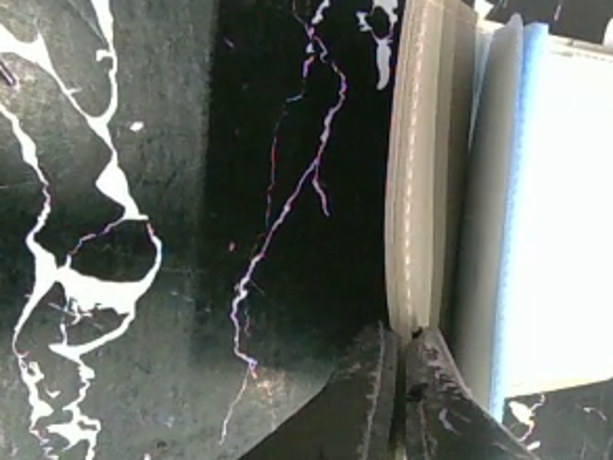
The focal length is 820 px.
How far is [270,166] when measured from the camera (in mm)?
179

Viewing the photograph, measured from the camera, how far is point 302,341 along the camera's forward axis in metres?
0.196

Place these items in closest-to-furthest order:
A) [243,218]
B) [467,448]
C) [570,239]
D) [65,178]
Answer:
[467,448], [65,178], [243,218], [570,239]

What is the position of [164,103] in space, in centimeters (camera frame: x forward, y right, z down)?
(16.3, -2.7, -2.4)

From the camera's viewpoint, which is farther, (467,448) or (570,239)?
(570,239)

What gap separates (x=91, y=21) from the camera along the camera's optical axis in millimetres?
151

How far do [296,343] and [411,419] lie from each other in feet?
0.324

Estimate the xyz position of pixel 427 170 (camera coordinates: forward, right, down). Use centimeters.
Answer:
(14.5, 2.2, -1.1)

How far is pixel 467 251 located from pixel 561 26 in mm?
88

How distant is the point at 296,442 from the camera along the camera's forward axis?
0.294ft

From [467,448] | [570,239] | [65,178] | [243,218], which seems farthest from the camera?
[570,239]

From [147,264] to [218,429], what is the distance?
4.5cm

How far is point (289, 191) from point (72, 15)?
58 mm

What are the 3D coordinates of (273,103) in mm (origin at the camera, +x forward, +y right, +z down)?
(175, -7, -27)

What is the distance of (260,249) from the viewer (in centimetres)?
18.2

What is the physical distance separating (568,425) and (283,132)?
0.509 feet

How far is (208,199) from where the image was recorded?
0.173 meters

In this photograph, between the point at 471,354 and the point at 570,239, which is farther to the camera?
the point at 570,239

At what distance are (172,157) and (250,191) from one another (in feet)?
0.063

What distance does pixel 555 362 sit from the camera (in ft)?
0.710

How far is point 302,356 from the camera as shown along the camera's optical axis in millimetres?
197

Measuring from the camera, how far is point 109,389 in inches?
6.77
